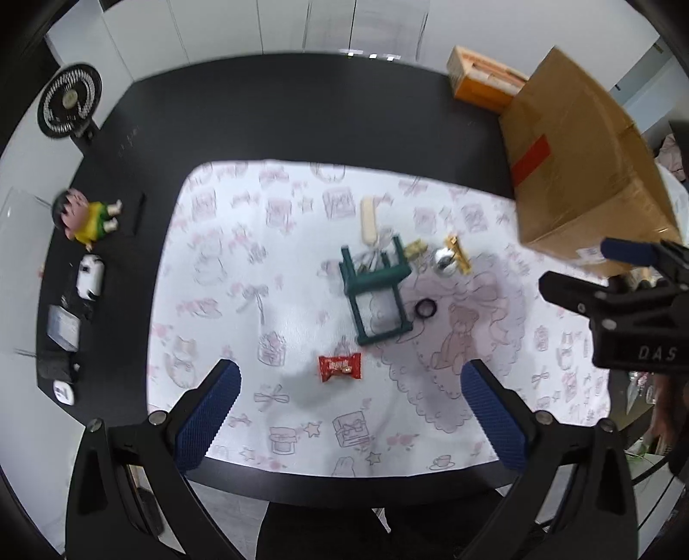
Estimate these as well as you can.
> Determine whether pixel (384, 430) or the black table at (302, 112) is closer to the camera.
Pixel (384, 430).
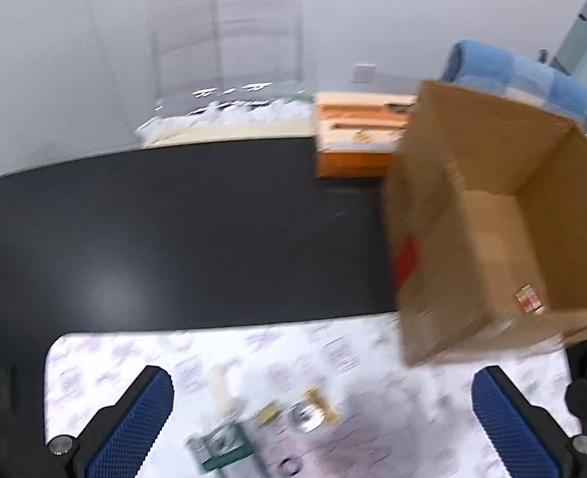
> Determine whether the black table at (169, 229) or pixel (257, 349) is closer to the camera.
Pixel (257, 349).
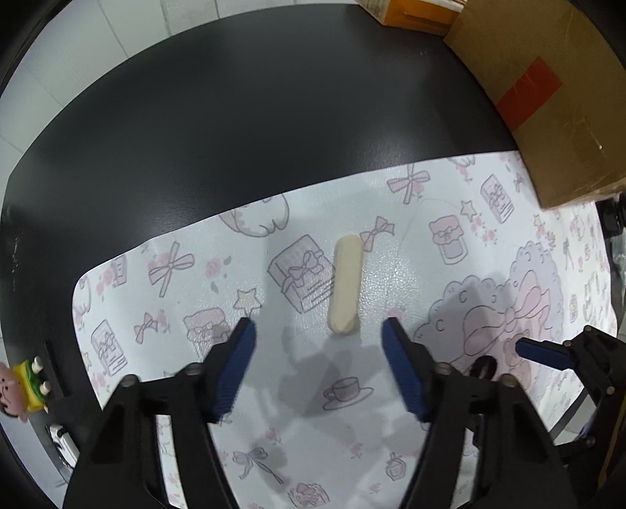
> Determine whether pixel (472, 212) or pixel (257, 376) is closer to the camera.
Pixel (257, 376).
